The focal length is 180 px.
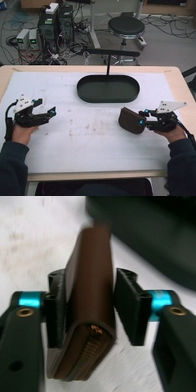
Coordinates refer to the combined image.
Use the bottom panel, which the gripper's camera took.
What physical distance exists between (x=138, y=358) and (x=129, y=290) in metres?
0.096

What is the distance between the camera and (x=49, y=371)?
0.113 meters

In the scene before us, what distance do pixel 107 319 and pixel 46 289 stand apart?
127mm

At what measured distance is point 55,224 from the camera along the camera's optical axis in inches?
11.32

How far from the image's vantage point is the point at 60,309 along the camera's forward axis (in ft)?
0.278

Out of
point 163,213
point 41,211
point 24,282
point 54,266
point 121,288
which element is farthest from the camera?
point 163,213

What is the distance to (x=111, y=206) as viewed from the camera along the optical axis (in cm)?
34.7

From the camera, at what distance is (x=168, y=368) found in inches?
2.95

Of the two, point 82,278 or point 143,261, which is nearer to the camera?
point 82,278

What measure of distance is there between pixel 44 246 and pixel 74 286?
0.561 ft

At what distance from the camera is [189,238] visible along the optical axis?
303mm

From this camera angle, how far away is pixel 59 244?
254mm

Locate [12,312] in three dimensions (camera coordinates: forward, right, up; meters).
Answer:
(0.072, -0.036, -0.008)

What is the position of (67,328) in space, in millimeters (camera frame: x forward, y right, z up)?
(90, -16, -18)

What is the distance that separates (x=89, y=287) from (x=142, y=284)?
13.8cm

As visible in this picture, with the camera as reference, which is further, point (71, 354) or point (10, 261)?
point (10, 261)

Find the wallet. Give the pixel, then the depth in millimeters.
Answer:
[87, 298], 94 millimeters

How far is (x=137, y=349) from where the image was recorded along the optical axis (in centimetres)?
16.9
